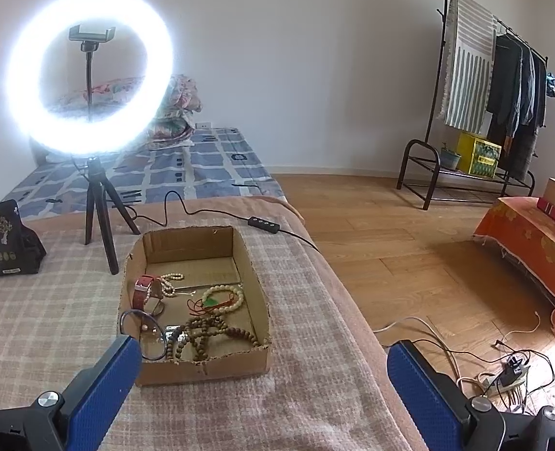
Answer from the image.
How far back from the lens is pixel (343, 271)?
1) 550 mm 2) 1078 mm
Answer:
2)
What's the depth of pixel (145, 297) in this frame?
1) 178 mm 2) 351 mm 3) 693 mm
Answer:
2)
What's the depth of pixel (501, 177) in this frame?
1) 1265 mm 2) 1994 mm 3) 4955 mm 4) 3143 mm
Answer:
2)
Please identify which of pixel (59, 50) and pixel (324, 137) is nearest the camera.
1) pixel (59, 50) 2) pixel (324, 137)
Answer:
1)
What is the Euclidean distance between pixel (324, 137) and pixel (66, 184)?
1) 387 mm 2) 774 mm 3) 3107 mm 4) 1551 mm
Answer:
4)
